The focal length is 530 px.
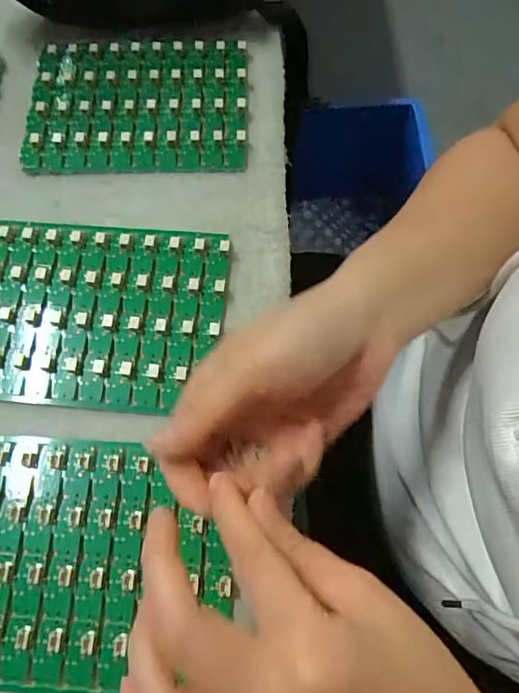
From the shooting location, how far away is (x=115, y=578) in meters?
0.284

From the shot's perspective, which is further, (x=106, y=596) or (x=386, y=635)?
(x=106, y=596)

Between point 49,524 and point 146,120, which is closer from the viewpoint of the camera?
point 49,524

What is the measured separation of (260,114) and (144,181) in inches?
4.07

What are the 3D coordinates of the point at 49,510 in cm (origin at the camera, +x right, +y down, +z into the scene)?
(-11.8, 9.2, 29.6)

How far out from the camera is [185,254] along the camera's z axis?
1.157ft

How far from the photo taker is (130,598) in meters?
0.281

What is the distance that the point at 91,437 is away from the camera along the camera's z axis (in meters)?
0.315

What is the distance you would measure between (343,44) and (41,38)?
0.272 metres

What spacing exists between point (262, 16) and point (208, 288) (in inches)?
10.11

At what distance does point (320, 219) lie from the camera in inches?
25.00

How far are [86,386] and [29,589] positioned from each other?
114 mm

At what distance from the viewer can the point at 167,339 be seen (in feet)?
1.091

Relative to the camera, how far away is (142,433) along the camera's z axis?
0.314m

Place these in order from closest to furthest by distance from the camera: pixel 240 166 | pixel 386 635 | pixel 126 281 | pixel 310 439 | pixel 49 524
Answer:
1. pixel 386 635
2. pixel 310 439
3. pixel 49 524
4. pixel 126 281
5. pixel 240 166

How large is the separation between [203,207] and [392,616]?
277 millimetres

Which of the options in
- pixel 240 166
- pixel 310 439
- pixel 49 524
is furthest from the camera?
pixel 240 166

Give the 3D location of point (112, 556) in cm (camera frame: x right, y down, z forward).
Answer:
(-8.0, 11.5, 29.0)

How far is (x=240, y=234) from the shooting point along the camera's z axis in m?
0.367

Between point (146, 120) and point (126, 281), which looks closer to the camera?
point (126, 281)

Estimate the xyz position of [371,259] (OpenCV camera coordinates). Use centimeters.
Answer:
(5.9, -4.7, 28.4)

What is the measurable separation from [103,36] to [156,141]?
4.91 inches

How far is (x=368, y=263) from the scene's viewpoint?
0.922ft
